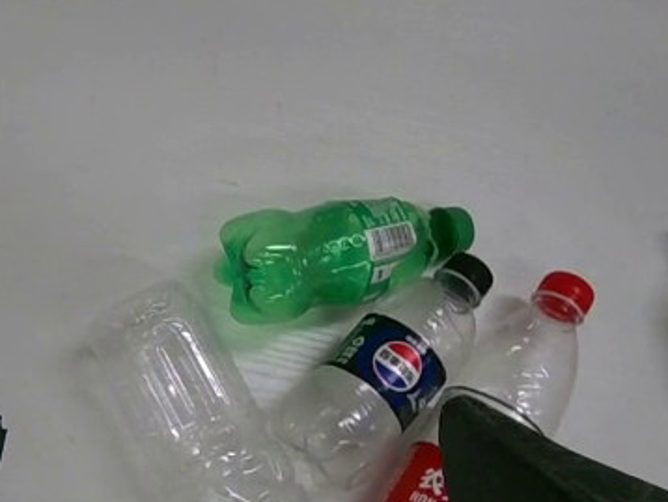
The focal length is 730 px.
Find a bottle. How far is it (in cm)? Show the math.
Position in the image: (338, 252)
Endpoints: (337, 202), (354, 303)
Apparent span = sqrt((354 - 337)^2 + (303 - 202)^2) = 102 px
True span: about 5.5 cm
Depth = focal length * true span / apparent span = 730 * 5.5 / 102 = 39.4 cm
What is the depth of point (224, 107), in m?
0.456
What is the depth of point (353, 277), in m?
0.388
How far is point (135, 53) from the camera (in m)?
0.453
